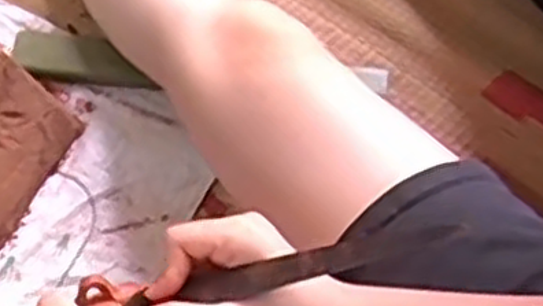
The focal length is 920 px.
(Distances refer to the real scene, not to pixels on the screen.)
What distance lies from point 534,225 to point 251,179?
0.612ft

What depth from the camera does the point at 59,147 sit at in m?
0.77

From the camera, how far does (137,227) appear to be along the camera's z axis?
0.76 m

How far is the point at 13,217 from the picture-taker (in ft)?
2.46

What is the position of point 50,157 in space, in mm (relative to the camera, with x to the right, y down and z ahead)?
(-186, 4, 762)

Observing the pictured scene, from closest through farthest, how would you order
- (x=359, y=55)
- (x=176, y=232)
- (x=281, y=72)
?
1. (x=176, y=232)
2. (x=281, y=72)
3. (x=359, y=55)

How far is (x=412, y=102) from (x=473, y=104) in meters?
0.05

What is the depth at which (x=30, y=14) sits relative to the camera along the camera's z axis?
2.672ft

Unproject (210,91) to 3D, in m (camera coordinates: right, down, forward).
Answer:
(-0.044, -0.044, 0.659)

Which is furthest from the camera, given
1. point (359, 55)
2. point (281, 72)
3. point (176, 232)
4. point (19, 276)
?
point (359, 55)

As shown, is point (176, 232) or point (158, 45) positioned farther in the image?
point (158, 45)

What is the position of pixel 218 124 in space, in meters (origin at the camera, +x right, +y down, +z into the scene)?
(-0.038, -0.021, 0.658)

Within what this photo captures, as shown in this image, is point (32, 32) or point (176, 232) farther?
point (32, 32)

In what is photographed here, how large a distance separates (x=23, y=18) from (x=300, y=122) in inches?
12.55

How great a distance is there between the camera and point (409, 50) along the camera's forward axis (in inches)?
32.30

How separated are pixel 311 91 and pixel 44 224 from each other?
0.26 metres

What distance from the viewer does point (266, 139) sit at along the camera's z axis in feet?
2.07

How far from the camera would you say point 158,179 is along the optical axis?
2.514 ft

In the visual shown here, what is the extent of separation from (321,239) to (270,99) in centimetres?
10.6

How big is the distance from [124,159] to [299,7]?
21.6 cm

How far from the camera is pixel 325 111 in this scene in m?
0.64

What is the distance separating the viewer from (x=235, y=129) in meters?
0.65
